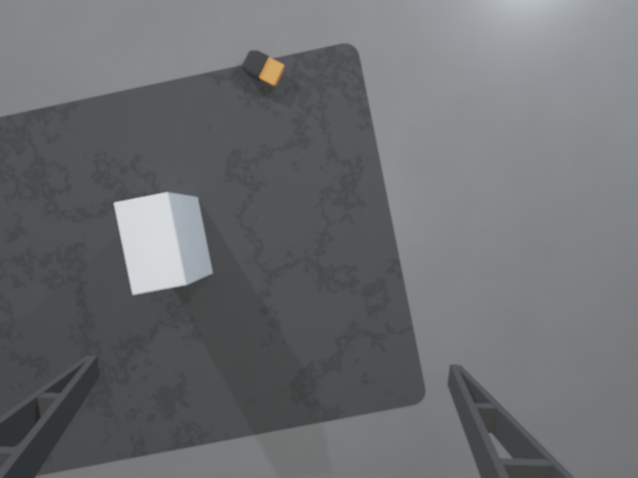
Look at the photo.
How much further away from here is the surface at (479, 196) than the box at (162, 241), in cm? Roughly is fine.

by 8 cm

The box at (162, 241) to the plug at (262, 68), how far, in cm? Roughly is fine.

Looks like 18 cm.

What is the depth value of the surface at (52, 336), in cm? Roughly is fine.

48 cm from the camera.

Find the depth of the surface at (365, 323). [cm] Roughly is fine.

About 48 cm.

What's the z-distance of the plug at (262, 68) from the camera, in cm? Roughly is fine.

Looks like 46 cm.

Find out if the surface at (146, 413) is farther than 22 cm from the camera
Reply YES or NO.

YES.

